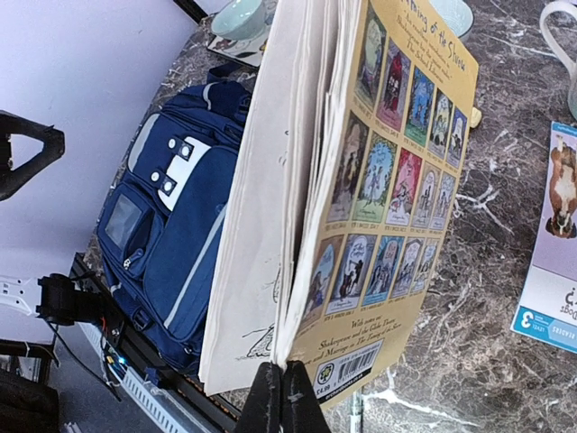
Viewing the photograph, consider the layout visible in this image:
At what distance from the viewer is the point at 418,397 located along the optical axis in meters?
0.250

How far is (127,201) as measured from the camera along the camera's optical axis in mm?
481

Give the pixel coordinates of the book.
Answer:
[361,180]

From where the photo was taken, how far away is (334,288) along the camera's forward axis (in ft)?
0.314

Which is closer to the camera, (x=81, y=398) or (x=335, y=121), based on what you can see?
(x=335, y=121)

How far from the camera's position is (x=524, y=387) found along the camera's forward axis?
0.199m

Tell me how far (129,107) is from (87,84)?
0.435 feet

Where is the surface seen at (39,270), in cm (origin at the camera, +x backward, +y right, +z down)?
(-58.5, -58.5, 12.9)

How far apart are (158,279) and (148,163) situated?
0.194m

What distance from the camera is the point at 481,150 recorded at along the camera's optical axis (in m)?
0.288

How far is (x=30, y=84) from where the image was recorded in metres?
0.469

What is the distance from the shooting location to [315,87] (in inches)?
2.93

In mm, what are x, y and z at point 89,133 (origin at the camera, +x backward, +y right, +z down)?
(-621, -453, -199)

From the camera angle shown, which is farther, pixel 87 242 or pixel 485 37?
pixel 87 242

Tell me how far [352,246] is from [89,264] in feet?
2.287

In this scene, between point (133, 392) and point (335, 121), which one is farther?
point (133, 392)

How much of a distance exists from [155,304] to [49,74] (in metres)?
0.557

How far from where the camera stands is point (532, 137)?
25.9 cm
